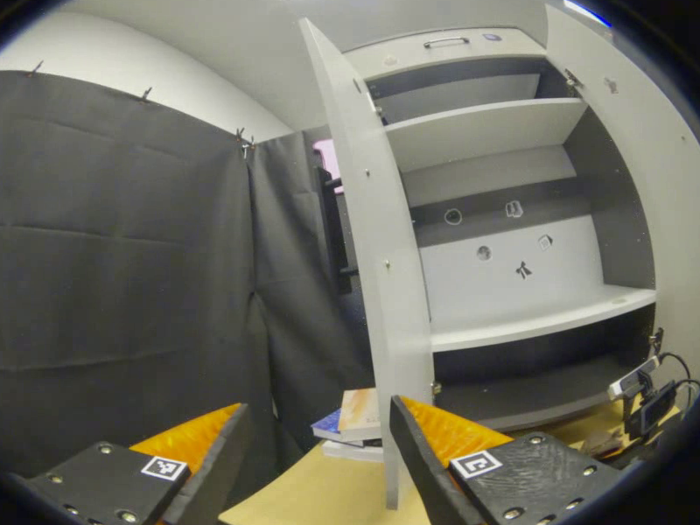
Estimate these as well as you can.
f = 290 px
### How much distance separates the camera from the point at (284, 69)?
around 76.5 inches

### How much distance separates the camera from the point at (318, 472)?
around 21.1 inches

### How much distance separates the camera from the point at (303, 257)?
around 45.1 inches

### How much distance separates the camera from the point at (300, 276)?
around 44.5 inches

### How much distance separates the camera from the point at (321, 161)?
around 48.4 inches

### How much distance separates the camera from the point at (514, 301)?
around 24.4 inches

